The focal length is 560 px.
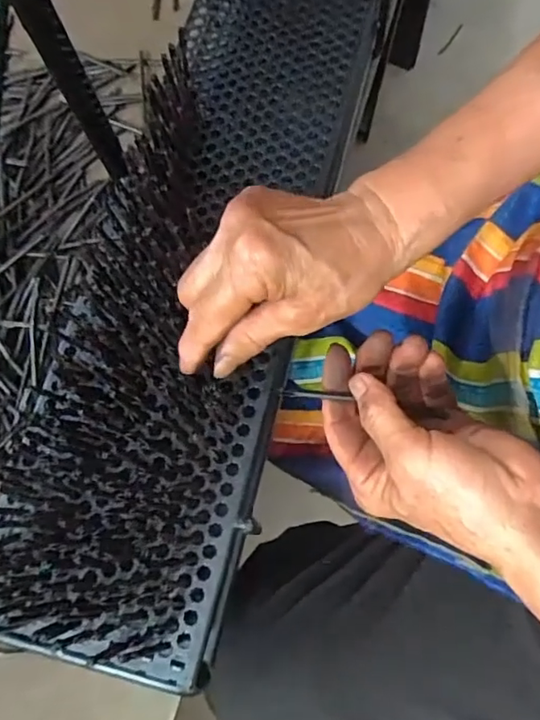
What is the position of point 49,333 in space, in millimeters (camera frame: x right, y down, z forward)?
(-167, -20, 431)

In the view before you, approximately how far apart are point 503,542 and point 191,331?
0.583 feet

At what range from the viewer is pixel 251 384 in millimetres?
350

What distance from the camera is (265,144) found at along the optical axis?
40.5cm

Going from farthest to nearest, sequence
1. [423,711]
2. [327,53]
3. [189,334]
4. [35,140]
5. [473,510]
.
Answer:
[35,140] > [327,53] > [423,711] > [189,334] > [473,510]

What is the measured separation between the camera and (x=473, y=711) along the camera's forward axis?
34.6 cm

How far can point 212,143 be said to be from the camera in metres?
0.410

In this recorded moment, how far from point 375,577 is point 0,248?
379 millimetres

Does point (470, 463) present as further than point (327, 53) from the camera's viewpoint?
No

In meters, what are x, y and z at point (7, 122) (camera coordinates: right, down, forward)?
(-0.238, -0.216, 0.513)

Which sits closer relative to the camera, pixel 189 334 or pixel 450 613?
pixel 189 334

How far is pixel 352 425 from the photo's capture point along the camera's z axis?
306mm

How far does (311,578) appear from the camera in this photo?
0.408 meters

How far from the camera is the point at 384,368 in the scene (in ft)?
1.023

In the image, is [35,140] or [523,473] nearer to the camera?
[523,473]

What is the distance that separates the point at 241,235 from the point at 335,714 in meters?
0.305

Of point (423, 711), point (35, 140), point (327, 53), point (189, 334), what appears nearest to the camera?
point (189, 334)

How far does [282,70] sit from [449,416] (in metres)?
0.287

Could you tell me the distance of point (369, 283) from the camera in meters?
0.273

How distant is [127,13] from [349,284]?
0.437 m

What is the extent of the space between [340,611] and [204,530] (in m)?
0.121

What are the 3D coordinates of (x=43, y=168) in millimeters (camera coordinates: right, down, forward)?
(-198, -168, 494)

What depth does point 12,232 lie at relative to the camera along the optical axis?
45.9cm
